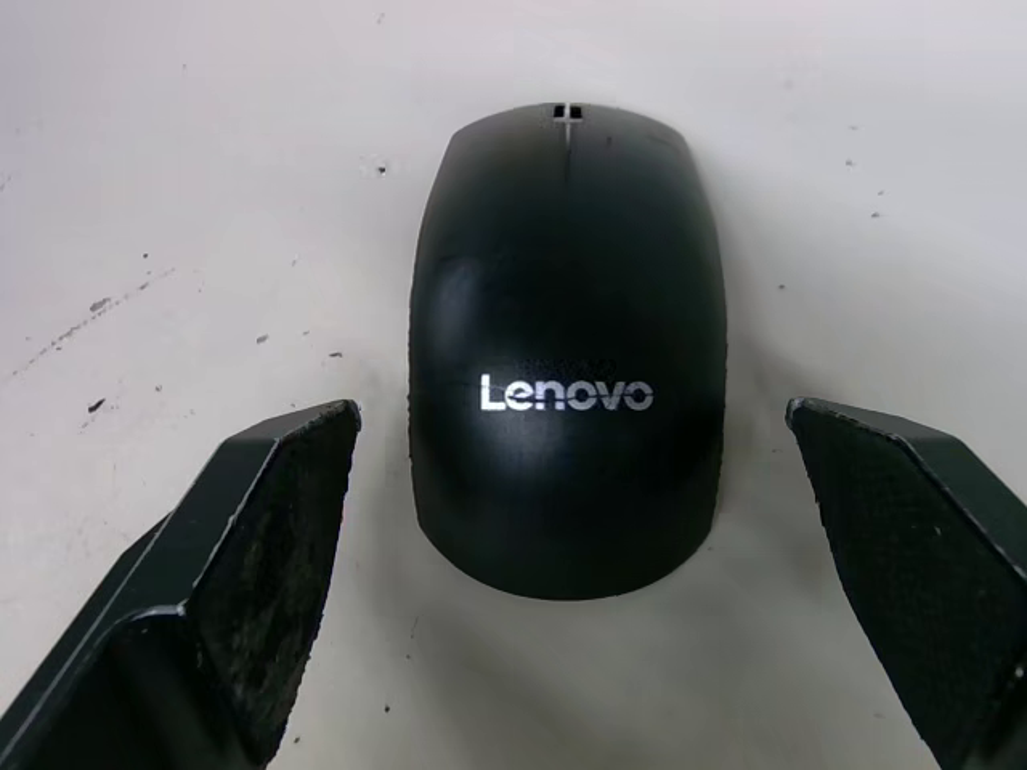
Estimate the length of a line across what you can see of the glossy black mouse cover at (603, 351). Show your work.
Physical size ≈ 5.2 cm
Edge pixels: (409, 351), (724, 351)
Apparent size = 724 − 409 = 315 px
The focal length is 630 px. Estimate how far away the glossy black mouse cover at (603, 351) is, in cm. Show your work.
Distance = focal length × physical size ÷ apparent size = 630 × 5.2 ÷ 315 = 10.4 cm
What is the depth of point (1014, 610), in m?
0.06
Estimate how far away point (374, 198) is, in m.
0.15
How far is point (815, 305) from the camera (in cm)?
12.4
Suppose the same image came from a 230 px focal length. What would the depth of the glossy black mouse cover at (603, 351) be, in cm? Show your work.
Distance = focal length × physical size ÷ apparent size = 230 × 5.2 ÷ 315 = 3.8 cm
